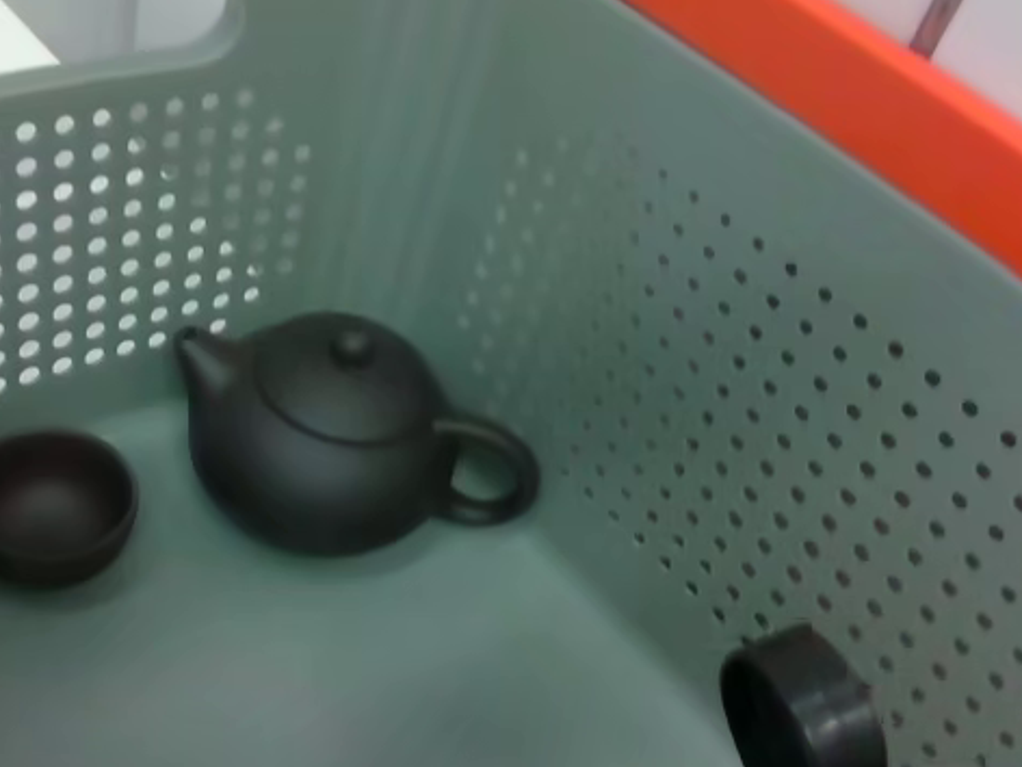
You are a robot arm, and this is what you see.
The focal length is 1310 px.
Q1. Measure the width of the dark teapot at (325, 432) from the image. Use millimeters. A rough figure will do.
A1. approx. 86 millimeters

